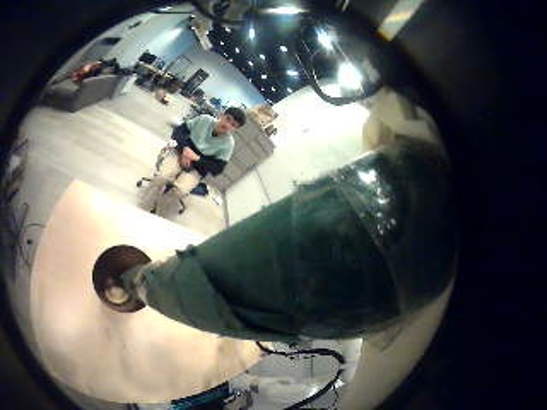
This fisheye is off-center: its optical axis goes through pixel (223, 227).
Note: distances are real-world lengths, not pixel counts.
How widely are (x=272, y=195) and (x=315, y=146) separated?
1.042m

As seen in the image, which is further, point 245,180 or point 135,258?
point 245,180

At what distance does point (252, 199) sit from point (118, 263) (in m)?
2.002

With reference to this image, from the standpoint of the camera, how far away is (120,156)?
3.974 ft

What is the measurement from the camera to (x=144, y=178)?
131.6 cm

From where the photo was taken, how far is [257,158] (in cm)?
210.2

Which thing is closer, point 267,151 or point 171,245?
point 171,245

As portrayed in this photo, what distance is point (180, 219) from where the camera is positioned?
157.8cm

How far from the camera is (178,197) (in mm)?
1059

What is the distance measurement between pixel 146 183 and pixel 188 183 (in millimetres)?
761

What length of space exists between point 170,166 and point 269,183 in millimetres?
1455

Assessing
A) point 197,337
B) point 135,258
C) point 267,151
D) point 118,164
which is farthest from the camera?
point 267,151

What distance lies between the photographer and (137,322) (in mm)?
292

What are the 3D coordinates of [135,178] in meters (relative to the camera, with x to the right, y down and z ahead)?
(-1.104, -0.607, 1.316)

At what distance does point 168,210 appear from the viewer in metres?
1.490

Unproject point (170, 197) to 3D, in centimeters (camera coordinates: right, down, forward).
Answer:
(-49.5, -27.1, 107.3)

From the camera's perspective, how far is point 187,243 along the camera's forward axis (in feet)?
1.968

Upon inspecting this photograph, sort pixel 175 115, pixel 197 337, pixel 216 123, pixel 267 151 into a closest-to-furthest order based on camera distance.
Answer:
1. pixel 197 337
2. pixel 216 123
3. pixel 267 151
4. pixel 175 115

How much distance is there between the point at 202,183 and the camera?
86.18 inches

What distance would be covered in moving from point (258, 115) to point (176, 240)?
2.177 metres

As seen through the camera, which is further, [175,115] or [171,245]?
[175,115]

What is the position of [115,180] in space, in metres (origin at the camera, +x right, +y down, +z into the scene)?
(-1.225, -0.529, 1.089)

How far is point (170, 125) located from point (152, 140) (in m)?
1.186
